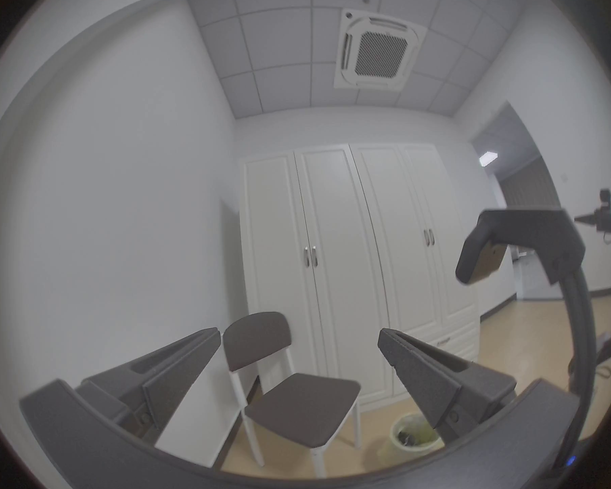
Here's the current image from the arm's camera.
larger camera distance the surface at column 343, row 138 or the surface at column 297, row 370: surface at column 343, row 138
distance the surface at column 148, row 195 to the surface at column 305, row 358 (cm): 111
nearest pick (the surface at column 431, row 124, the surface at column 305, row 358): surface at column 305, row 358
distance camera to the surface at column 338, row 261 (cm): 99
